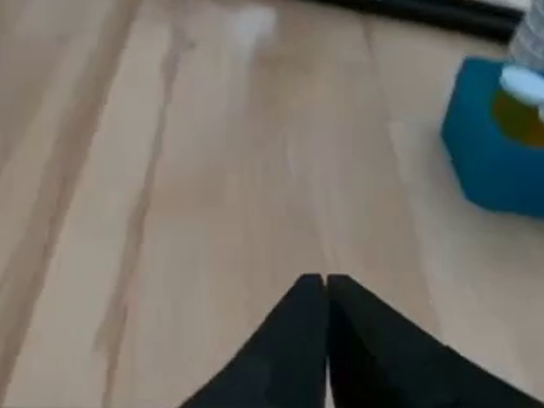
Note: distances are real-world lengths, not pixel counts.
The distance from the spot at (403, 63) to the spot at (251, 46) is 162 mm.
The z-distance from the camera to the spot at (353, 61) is 563 mm.
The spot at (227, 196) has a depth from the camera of 386 mm.
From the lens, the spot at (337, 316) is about 87 mm away.
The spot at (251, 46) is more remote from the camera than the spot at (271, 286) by 201 mm.
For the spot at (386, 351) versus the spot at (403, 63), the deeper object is the spot at (403, 63).
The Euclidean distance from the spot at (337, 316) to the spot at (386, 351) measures 15 mm.
